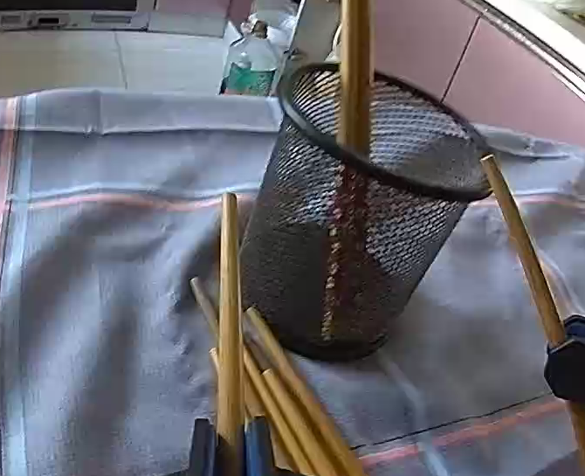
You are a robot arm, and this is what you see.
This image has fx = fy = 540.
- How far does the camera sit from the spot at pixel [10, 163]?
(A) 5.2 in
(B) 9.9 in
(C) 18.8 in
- B
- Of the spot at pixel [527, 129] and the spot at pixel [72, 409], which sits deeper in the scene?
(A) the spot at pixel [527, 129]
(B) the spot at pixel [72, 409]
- A
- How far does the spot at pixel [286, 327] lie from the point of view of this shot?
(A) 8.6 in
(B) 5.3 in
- A
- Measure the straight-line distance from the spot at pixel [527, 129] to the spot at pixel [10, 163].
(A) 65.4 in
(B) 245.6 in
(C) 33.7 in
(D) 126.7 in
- C
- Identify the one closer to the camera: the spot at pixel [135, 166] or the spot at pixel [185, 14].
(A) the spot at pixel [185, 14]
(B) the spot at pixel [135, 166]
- B
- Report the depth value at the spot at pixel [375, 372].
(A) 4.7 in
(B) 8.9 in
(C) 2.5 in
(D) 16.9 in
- B
